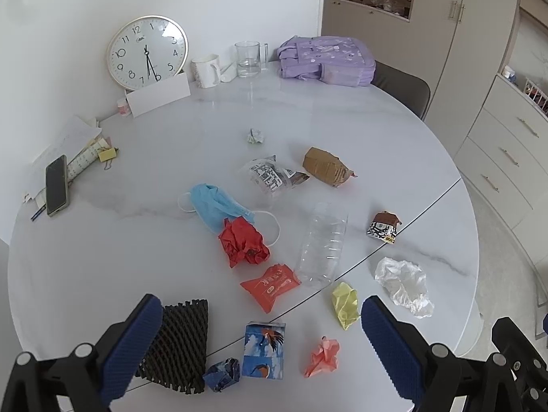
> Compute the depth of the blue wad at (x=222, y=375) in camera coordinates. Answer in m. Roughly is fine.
0.27m
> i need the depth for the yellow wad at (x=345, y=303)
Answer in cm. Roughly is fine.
32cm
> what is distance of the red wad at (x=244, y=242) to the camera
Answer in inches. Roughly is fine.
14in
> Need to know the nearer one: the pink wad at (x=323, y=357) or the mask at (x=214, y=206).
the pink wad
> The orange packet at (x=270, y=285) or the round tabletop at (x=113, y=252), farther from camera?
the round tabletop
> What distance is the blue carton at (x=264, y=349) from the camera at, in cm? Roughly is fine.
28cm
